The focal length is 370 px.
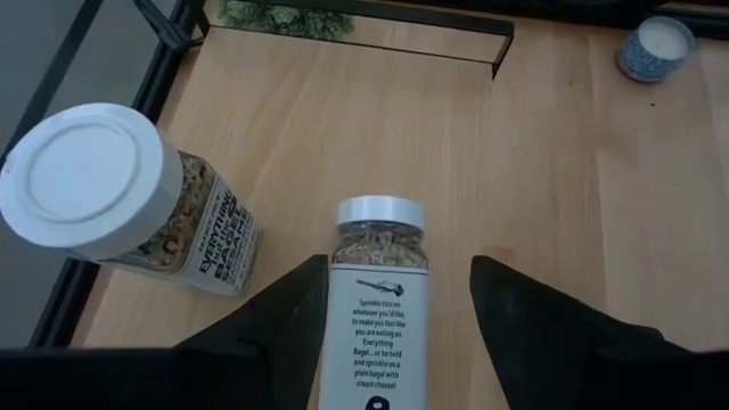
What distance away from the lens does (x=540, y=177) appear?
36.9 centimetres

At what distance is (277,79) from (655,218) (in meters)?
0.370

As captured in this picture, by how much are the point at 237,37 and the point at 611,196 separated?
1.192 ft

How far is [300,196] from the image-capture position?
0.203 meters

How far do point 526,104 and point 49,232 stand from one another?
1.365 feet

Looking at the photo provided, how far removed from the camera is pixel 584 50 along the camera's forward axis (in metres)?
0.423

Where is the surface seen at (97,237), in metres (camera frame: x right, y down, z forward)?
(-0.064, 0.007, 0.087)

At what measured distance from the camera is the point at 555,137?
15.14 inches

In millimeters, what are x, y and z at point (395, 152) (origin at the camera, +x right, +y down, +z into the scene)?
(17, -32, 213)

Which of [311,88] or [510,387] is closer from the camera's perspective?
[510,387]

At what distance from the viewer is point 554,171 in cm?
37.1

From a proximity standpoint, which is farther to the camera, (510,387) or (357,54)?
(357,54)

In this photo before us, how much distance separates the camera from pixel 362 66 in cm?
23.3

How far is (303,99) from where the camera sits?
0.225 m

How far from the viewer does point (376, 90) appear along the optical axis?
0.227 metres

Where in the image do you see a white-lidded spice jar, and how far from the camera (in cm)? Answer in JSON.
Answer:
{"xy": [379, 297], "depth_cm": 13.8}

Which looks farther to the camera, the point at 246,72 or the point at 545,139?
the point at 545,139

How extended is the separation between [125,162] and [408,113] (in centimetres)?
16.1
